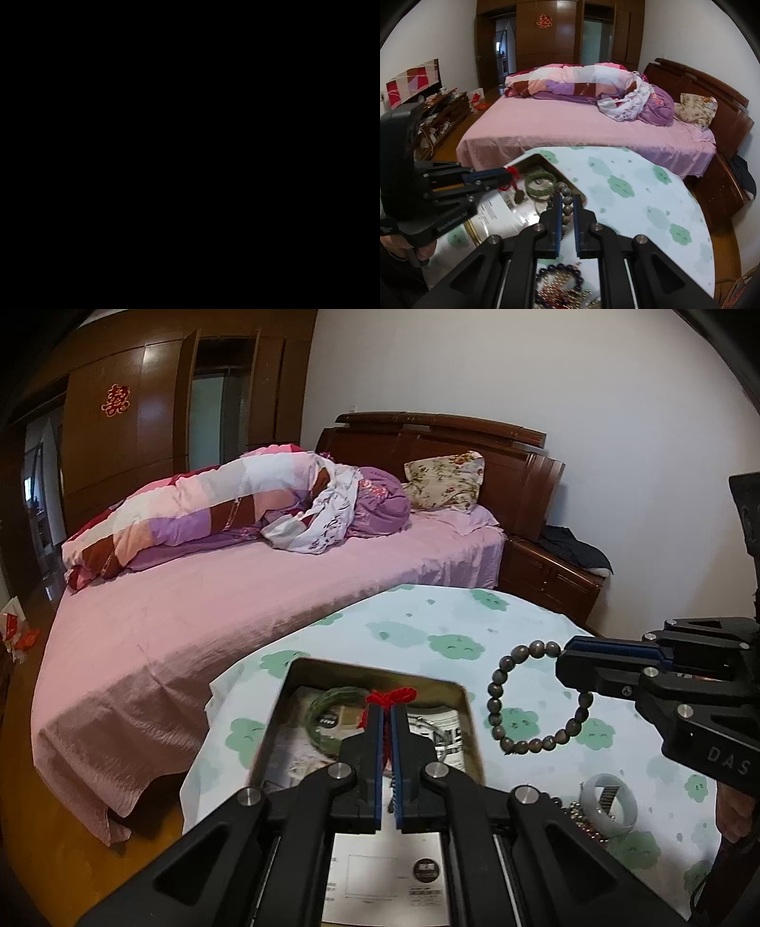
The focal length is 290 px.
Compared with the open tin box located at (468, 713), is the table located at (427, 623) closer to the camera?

No.

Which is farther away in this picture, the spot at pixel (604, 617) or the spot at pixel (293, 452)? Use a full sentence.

Comparing the spot at pixel (293, 452) and the spot at pixel (604, 617), the more distant object is the spot at pixel (604, 617).

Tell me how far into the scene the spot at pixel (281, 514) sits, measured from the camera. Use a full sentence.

From the lens, the spot at pixel (281, 514) is about 89.1 centimeters away.

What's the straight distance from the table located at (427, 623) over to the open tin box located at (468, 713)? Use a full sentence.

The distance from the table located at (427, 623) to the open tin box located at (468, 713) is 16.7 centimeters.

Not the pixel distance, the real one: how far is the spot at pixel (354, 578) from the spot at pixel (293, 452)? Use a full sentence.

The spot at pixel (293, 452) lies at a distance from the spot at pixel (354, 578) of about 55.5 centimeters.

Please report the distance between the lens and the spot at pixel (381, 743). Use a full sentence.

In camera coordinates, the spot at pixel (381, 743) has a depth of 9.1 centimeters.

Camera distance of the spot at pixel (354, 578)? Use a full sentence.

Along the camera's viewing axis, the spot at pixel (354, 578) is 76.7 centimeters out.

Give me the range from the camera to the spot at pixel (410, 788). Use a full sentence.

The spot at pixel (410, 788) has a depth from the camera of 7.3 centimeters.

